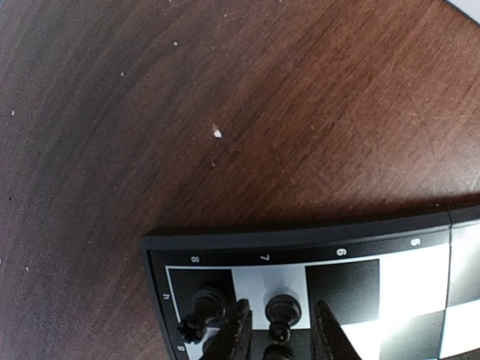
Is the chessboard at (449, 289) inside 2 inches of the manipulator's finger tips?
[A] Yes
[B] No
B
